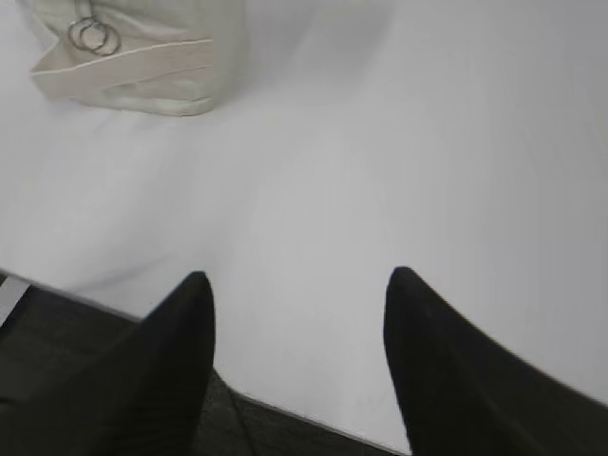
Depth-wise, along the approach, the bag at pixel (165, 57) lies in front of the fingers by 308 mm.
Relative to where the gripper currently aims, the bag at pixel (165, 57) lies 106 mm left and 28 mm up.
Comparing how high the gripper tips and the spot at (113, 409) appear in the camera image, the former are higher.
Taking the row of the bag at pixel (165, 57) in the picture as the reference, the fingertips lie below it.
